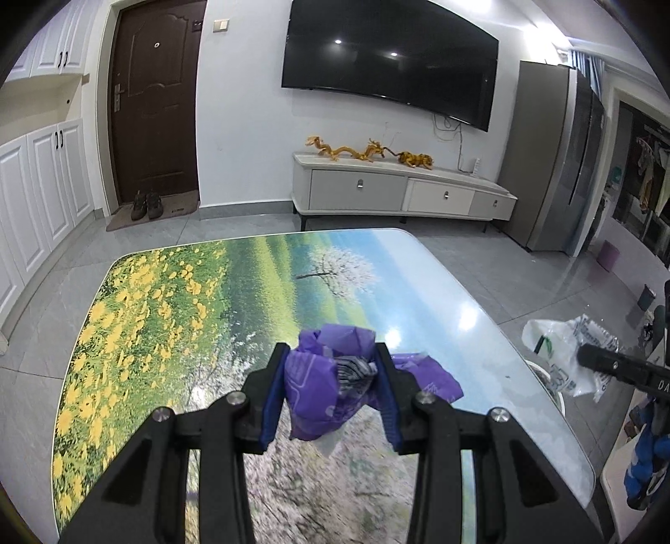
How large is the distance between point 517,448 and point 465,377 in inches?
9.16

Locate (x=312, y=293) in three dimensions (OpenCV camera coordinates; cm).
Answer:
(-2.5, 1.5, 33.8)

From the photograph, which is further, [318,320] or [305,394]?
[318,320]

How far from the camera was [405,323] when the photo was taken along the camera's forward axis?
31.0cm

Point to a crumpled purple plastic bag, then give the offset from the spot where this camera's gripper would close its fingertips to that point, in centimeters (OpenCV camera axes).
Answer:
(327, 389), offset (-0.1, 0.4, -4.3)

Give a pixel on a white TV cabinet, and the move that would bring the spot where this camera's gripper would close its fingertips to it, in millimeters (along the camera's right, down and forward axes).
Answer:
(398, 197), offset (407, -550, 1339)

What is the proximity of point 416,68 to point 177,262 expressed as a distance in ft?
5.638

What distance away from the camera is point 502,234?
6.343ft

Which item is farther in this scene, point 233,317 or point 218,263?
point 218,263

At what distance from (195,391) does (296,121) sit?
1517mm

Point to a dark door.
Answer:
(155, 105)

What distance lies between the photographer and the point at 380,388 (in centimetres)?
9.5

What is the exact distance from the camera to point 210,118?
3.760ft

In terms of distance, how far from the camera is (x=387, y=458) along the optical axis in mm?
179

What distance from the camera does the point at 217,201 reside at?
149.0 cm

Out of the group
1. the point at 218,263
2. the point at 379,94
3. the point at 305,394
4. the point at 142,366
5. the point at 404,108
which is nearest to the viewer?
the point at 305,394

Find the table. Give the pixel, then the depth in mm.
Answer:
[176, 301], 297 mm

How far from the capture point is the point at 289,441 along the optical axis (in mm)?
185

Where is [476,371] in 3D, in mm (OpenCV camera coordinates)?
(170, 105, 254)

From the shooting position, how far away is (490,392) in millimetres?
231

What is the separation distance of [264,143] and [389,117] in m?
0.813
